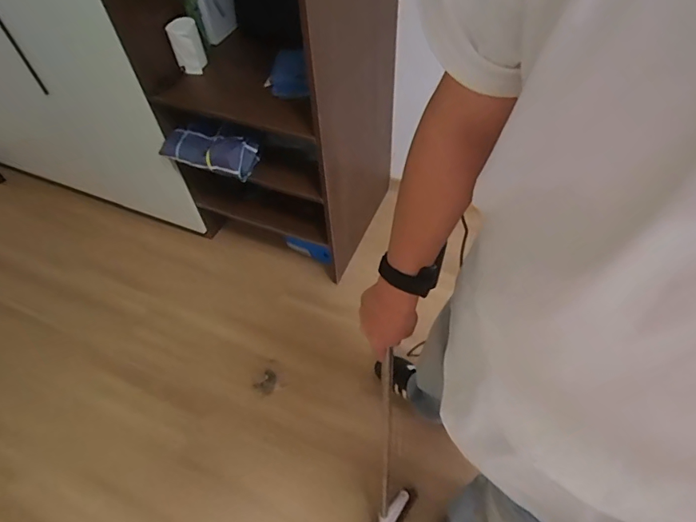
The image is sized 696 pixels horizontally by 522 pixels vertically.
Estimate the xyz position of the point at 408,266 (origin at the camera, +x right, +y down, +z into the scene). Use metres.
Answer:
(0.069, 0.006, 0.508)

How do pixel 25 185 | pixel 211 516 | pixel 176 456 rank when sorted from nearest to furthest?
pixel 211 516
pixel 176 456
pixel 25 185

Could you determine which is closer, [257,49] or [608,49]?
[608,49]

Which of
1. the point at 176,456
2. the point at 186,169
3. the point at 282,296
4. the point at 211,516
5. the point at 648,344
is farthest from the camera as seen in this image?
the point at 282,296

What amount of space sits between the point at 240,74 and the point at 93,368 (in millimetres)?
1065

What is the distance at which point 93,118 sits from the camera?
1296mm

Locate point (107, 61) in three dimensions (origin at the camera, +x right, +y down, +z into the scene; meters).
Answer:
(-0.598, -0.496, 1.100)

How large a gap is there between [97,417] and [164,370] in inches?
9.29

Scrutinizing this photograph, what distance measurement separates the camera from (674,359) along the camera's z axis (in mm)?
216

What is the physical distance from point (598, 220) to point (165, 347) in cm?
152.3

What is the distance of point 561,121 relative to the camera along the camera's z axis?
231mm

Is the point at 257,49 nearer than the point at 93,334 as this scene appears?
Yes

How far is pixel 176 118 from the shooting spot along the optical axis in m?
1.260

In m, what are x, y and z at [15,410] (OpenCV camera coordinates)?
(-1.049, 0.472, 1.388)

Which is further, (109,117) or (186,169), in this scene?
(186,169)

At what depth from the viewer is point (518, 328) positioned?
1.111 ft

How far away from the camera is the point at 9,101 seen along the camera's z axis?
4.781ft

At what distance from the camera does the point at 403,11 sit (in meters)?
1.530

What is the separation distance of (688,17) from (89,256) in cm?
191.7

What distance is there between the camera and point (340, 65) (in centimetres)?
132.8

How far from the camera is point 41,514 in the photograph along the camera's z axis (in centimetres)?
120.6

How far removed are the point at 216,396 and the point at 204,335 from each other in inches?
8.88

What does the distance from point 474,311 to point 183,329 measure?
52.10 inches
